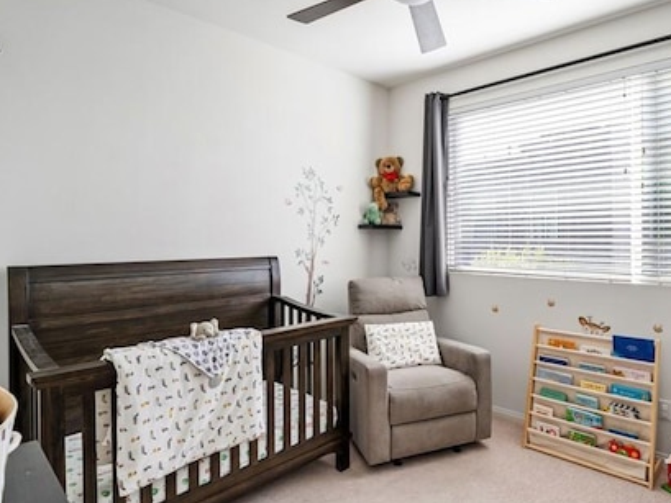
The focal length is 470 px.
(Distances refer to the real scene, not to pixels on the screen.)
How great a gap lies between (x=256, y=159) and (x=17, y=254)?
4.55ft

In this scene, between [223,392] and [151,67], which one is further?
[151,67]

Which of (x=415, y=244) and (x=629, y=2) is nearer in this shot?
(x=629, y=2)

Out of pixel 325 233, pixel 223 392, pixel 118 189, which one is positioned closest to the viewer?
pixel 223 392

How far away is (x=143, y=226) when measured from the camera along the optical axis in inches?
111

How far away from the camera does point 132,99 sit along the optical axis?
2.74m

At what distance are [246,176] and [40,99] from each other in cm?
113

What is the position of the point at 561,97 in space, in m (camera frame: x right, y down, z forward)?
(1.48, -1.01, 2.87)

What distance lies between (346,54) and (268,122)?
0.75m

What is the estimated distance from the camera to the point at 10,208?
7.97ft

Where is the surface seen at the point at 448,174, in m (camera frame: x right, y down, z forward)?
(0.90, -0.61, 3.59)

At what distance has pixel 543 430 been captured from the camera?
2.77m

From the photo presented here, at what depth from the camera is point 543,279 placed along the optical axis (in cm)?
298

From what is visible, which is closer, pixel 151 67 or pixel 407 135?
pixel 151 67

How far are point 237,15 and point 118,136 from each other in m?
0.97

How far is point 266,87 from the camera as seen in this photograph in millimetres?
3262

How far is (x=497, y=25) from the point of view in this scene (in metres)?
2.73

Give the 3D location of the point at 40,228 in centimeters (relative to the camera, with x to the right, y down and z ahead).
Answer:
(-139, -12, 250)

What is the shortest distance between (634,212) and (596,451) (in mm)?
1387

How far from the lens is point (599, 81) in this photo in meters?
2.66

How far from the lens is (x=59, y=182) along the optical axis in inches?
101

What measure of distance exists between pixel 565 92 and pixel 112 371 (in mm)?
2879

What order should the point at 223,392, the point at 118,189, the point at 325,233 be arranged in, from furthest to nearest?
the point at 325,233 > the point at 118,189 > the point at 223,392
